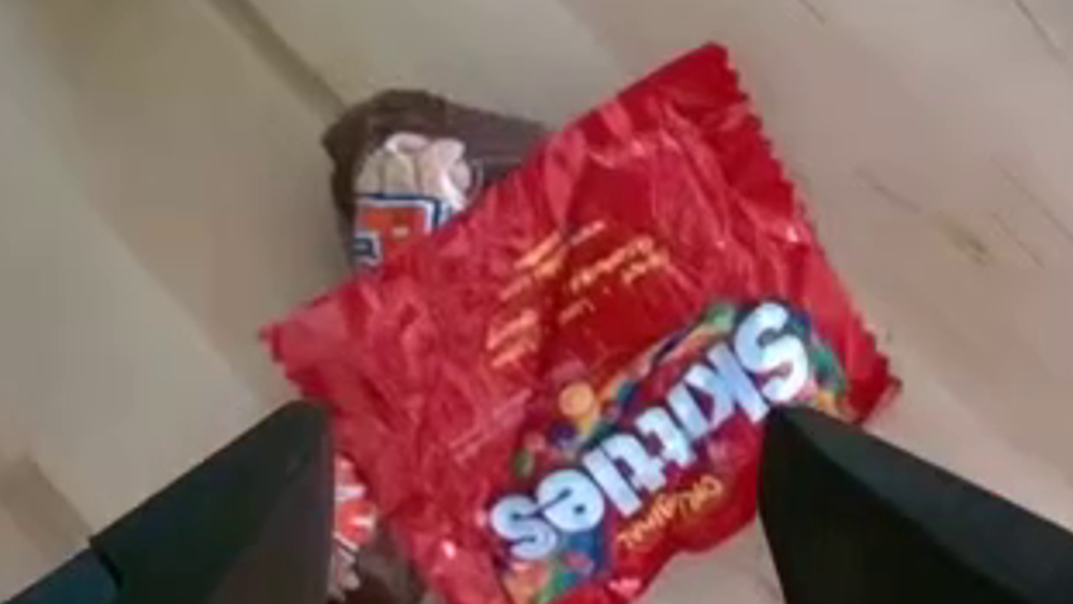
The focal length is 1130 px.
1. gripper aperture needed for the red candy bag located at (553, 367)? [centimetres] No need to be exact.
8 centimetres.
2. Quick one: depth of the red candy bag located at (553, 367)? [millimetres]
175 millimetres.
